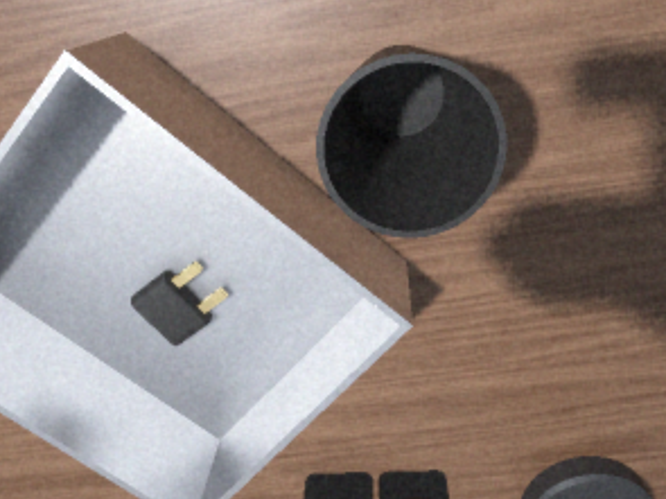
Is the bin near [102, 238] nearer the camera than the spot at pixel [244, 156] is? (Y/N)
N

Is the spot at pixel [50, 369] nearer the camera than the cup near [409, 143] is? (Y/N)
N

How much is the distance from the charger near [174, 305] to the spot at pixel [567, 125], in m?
about 0.248 m

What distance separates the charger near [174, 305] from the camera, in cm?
about 39.6 cm

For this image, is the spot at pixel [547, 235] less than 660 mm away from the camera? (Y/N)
Y

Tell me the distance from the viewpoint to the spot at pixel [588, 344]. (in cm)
about 41.1 cm

